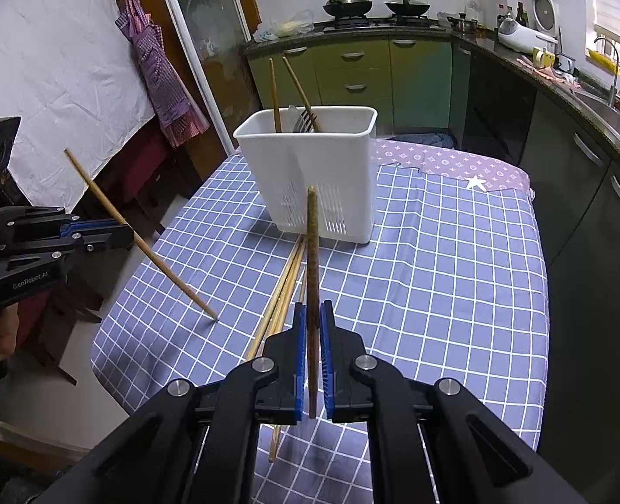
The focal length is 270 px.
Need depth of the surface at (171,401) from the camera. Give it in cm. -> 6.1 centimetres, roughly.
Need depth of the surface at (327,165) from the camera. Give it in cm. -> 25.1 centimetres, roughly.
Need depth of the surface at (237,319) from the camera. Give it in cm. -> 30.9 centimetres, roughly.
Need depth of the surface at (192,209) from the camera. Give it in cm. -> 46.5 centimetres, roughly.
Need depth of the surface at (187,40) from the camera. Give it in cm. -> 80.1 centimetres, roughly.
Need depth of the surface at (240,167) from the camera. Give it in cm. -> 51.5 centimetres, roughly.
